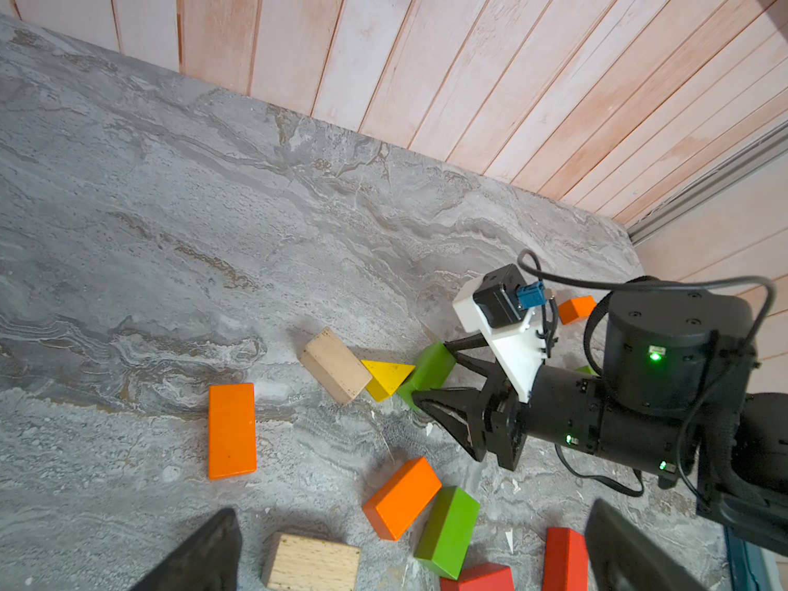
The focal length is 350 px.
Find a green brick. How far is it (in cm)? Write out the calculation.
Pixel: (444, 542)
Opposite edges: (426, 523), (470, 539)
Apparent span = √((470 - 426)² + (539 - 523)²) = 47 px
True span ≈ 3.8 cm
Depth = focal length × true span / apparent span = 350 × 3.8 / 47 = 28.3 cm
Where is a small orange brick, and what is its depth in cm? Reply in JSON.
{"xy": [576, 308], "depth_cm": 50.2}
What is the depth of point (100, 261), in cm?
26.6
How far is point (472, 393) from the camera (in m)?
0.287
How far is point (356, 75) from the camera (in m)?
0.406
